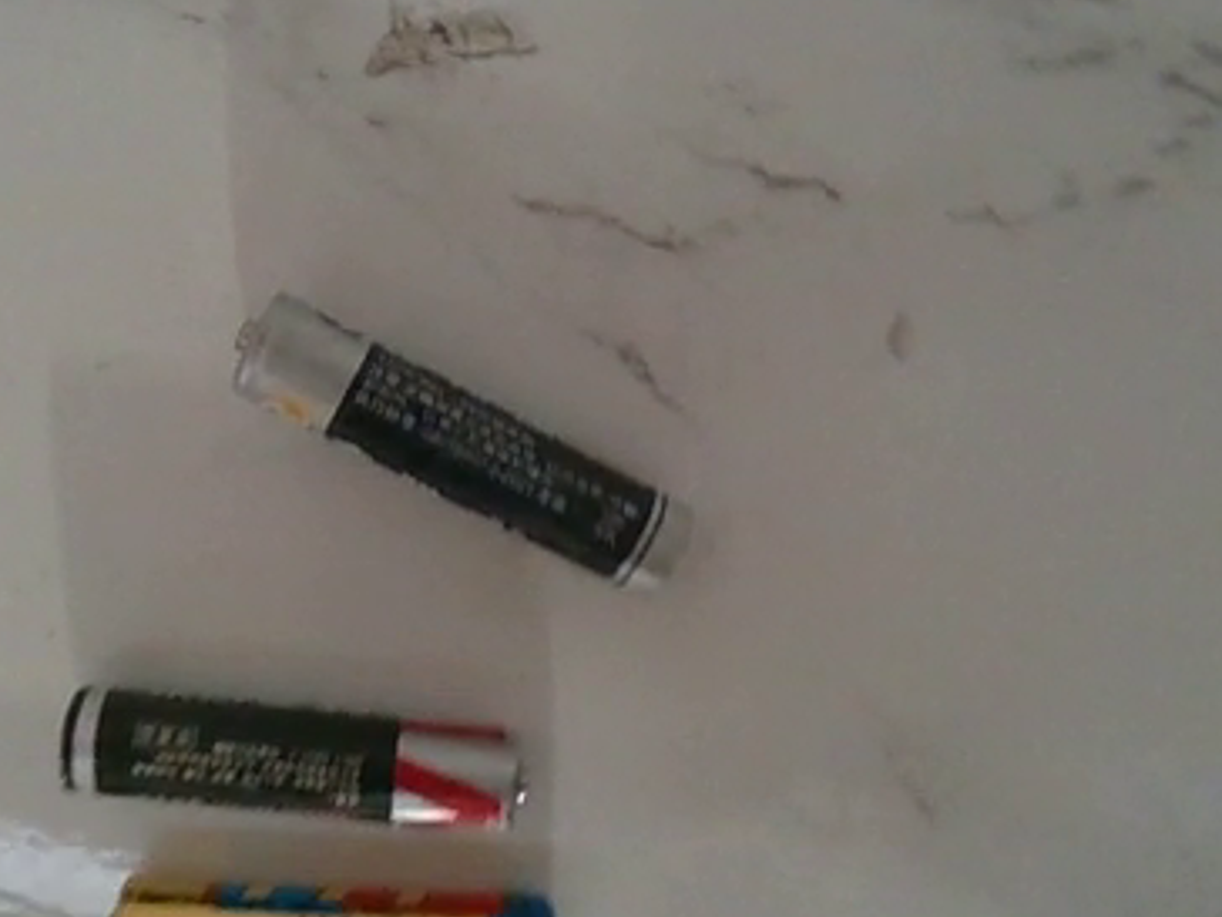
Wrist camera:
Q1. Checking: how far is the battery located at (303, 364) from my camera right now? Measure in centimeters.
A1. 11.4 cm

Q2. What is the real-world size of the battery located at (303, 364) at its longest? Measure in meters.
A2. 0.044 m

